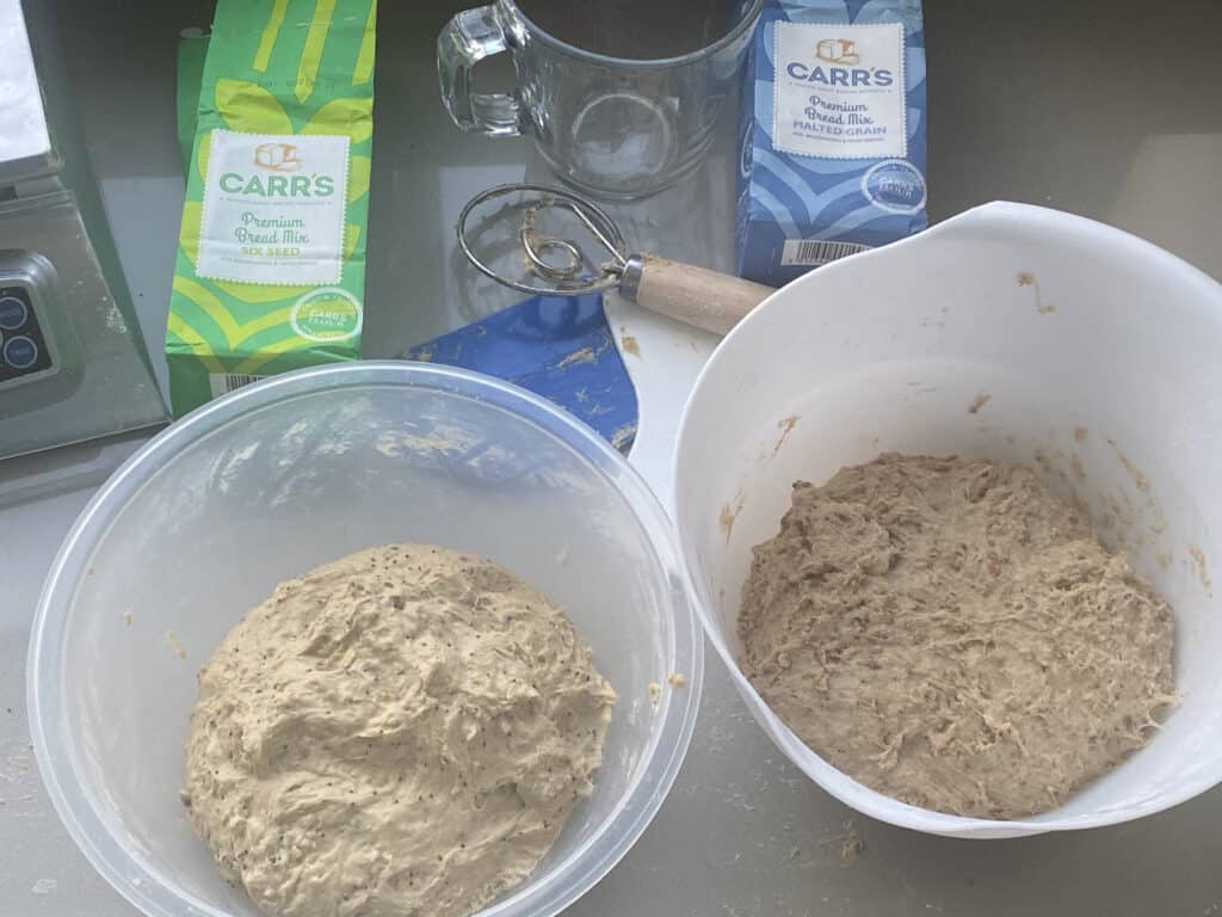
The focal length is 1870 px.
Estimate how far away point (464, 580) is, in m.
0.82
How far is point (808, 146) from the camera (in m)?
0.89
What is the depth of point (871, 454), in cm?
89.1
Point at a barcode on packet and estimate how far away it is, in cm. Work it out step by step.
Position in the image: (816, 251)
Edge pixels: (781, 253), (870, 247)
Apparent size = √((870 - 781)² + (253 - 247)²) = 89 px
Actual size ≈ 4.3 cm
Depth = focal length · actual size / apparent size = 1870 · 4.3 / 89 = 90.3 cm
